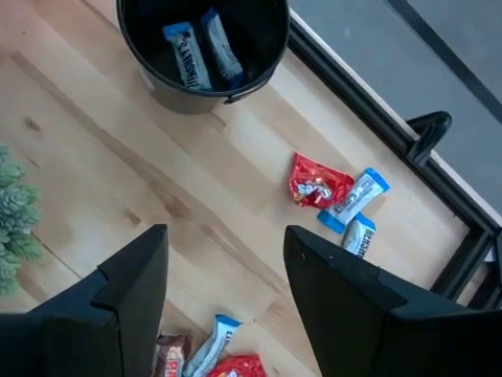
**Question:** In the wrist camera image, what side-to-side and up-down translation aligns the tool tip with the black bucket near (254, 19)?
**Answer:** right by 41 millimeters and up by 93 millimeters

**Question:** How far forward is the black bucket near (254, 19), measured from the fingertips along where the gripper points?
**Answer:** 286 millimeters

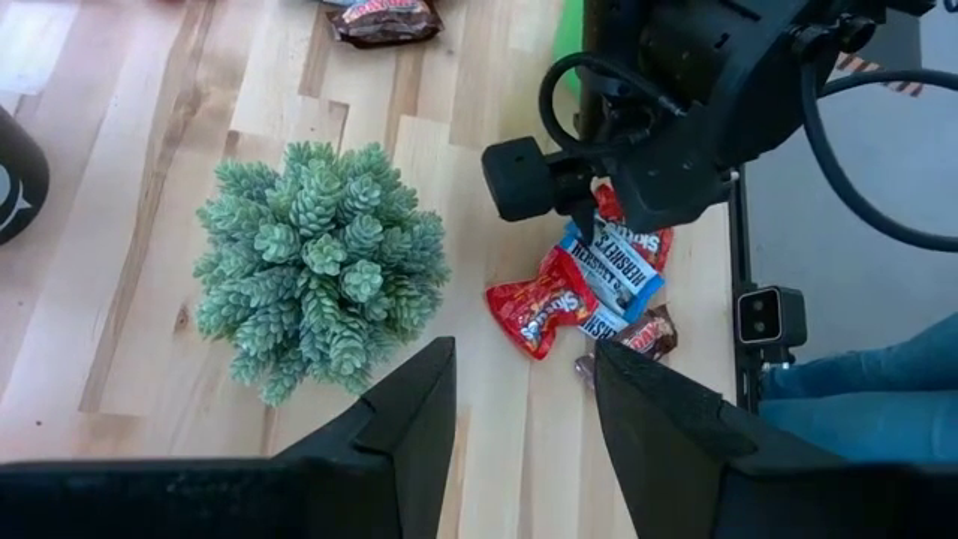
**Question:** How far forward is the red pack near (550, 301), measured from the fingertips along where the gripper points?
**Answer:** 252 millimeters

